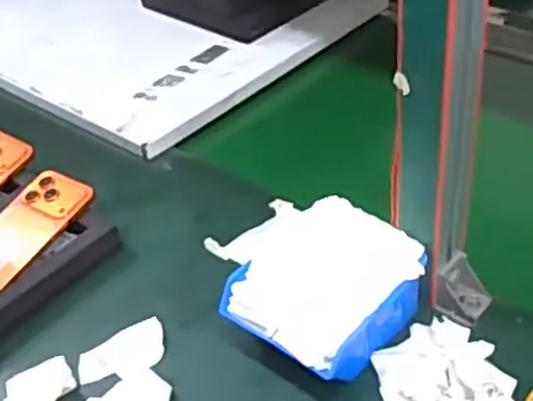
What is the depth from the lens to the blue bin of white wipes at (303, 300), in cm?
64.0
